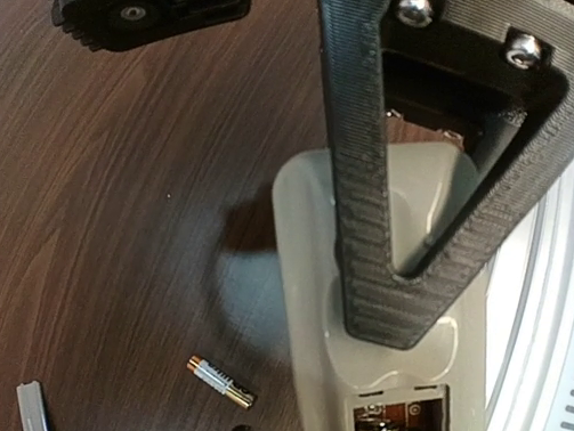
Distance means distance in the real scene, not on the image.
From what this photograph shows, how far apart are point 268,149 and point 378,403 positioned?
0.199m

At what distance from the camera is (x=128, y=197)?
25.1 cm

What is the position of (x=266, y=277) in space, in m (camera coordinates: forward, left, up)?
(0.226, 0.012, -0.037)

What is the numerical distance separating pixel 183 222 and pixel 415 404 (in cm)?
19.3

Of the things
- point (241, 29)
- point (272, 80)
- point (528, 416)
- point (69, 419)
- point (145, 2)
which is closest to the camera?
point (145, 2)

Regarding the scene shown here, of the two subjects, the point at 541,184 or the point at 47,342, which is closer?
the point at 541,184

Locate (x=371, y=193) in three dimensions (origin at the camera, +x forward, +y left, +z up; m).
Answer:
(0.067, -0.015, 0.004)

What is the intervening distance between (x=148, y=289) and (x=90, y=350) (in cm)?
6.0

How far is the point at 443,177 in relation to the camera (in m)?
0.076

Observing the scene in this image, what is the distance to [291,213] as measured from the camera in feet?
0.279

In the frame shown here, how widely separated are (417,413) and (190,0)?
12.2 centimetres

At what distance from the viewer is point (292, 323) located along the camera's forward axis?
84 millimetres

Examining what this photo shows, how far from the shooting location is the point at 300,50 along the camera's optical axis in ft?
0.921

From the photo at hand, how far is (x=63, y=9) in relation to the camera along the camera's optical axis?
82mm

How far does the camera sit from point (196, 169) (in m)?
0.253

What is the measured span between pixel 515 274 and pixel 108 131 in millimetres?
306

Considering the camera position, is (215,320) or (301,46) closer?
(215,320)

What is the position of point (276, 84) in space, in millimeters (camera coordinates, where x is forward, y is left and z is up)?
(271, 9, 96)

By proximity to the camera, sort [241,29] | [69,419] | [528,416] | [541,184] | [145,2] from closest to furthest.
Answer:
[541,184], [145,2], [528,416], [69,419], [241,29]

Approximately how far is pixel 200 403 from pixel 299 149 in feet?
0.562

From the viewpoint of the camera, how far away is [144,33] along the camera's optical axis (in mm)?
104

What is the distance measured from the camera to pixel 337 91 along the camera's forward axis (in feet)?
0.211

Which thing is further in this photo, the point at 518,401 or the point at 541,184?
the point at 518,401
